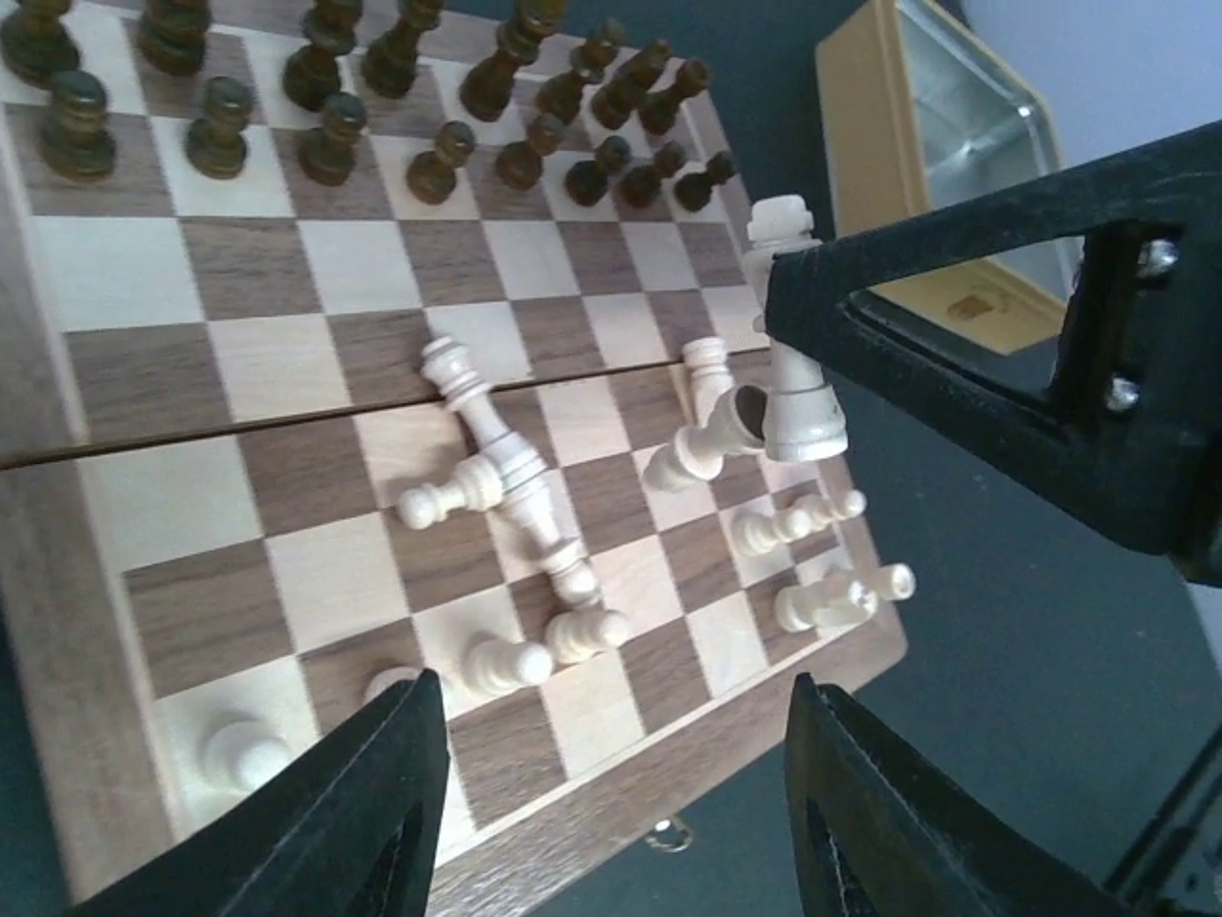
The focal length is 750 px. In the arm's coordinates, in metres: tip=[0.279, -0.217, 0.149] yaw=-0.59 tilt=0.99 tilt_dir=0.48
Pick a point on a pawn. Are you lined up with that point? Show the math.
Pawn: at (430, 172)
Spot straight below the gripper: (343, 737)
Gap right in the image ≈ -0.001 m
Gap up in the image ≈ 0.164 m
Image right, in the arm's axes = (cos(yaw), sin(yaw)) = (cos(-0.59), sin(-0.59)) = (0.831, -0.556)
Image up, in the arm's axes = (-sin(yaw), cos(yaw)) = (0.556, 0.831)
Move = gap right × image right + gap up × image up = -0.001 × (0.831, -0.556) + 0.164 × (0.556, 0.831) = (0.090, 0.137) m
New position = tip + move = (0.279, -0.217) + (0.090, 0.137) = (0.369, -0.080) m
Distance to move = √(0.090² + 0.137²) = 0.164 m
Lined up (within 0.02 m)? 0.164 ≥ 0.02, so no
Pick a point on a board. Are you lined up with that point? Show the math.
Board: at (205, 304)
Spot straight below the gripper: (343, 737)
Gap right in the image ≈ -0.051 m
Gap up in the image ≈ 0.103 m
Image right, in the arm's axes = (cos(yaw), sin(yaw)) = (cos(-0.59), sin(-0.59)) = (0.831, -0.556)
Image up, in the arm's axes = (-sin(yaw), cos(yaw)) = (0.556, 0.831)
Move = gap right × image right + gap up × image up = -0.051 × (0.831, -0.556) + 0.103 × (0.556, 0.831) = (0.015, 0.114) m
New position = tip + move = (0.279, -0.217) + (0.015, 0.114) = (0.294, -0.103) m
Distance to move = √(0.015² + 0.114²) = 0.115 m
Lined up (within 0.02 m)? 0.115 ≥ 0.02, so no
